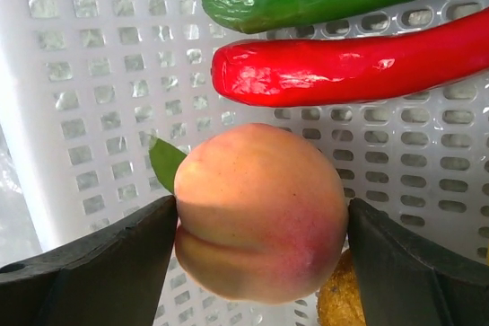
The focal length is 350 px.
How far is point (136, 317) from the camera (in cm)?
10.8
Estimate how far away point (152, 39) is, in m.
0.142
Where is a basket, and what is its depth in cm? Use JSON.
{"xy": [95, 83], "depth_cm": 13.0}
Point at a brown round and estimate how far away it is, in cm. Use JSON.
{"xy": [336, 307], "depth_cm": 14.3}
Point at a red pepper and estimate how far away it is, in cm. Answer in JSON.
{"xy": [382, 60], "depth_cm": 11.8}
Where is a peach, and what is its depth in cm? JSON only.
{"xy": [261, 213], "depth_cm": 12.0}
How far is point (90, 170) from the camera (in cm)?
13.2
